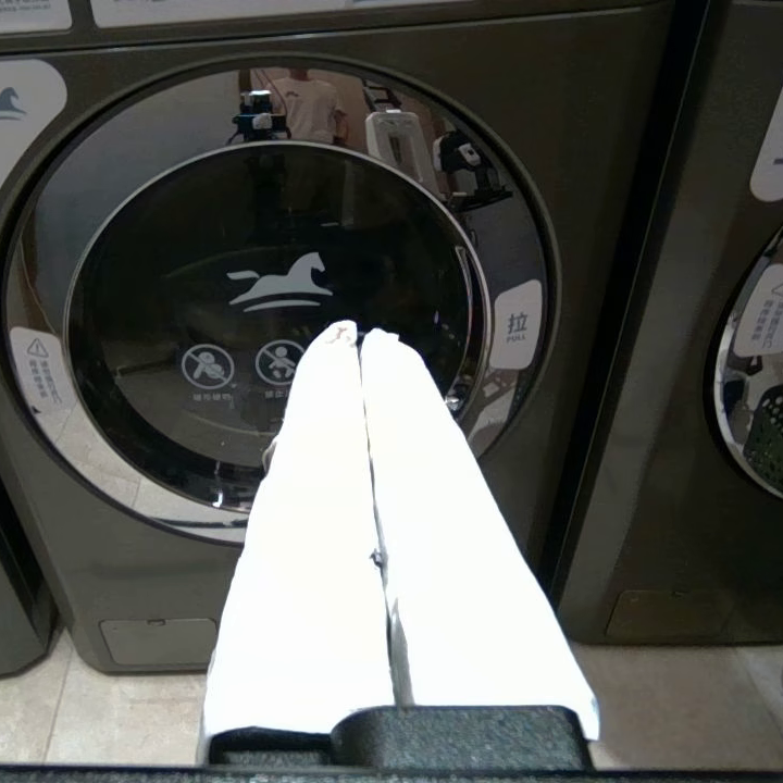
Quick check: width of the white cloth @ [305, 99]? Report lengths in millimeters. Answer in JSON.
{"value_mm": 54}
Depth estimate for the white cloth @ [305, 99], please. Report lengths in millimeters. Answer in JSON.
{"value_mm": 563}
